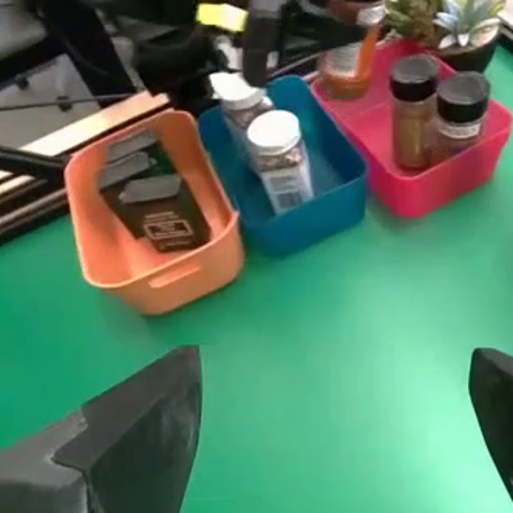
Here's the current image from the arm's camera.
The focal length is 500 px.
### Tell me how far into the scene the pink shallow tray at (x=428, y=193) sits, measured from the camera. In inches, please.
18.5

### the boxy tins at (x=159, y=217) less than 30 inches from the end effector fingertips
yep

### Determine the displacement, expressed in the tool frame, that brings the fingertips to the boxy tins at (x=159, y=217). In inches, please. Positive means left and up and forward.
(5.4, -2.2, 14.9)

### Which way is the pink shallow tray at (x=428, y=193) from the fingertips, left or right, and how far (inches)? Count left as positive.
-4.6

